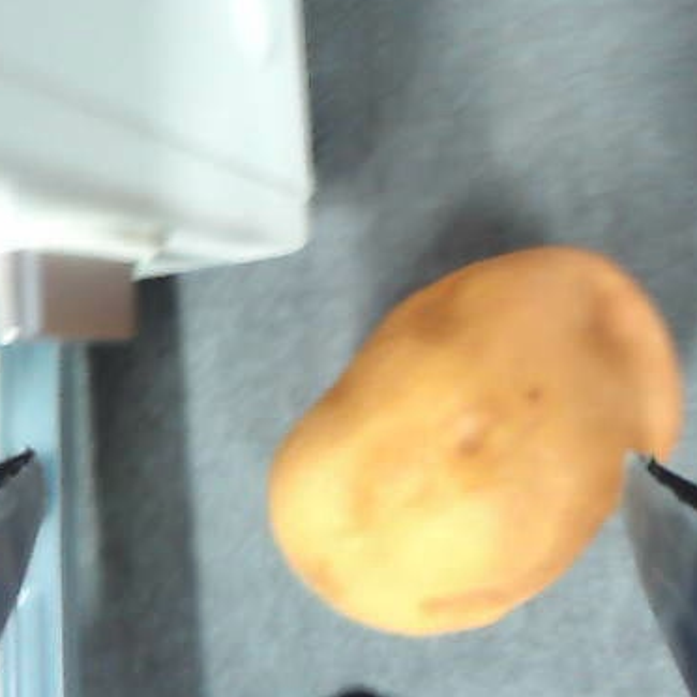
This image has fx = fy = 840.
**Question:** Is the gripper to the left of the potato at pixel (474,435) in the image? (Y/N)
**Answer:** Y.

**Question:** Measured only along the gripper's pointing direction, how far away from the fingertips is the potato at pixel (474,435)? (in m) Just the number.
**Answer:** 0.022

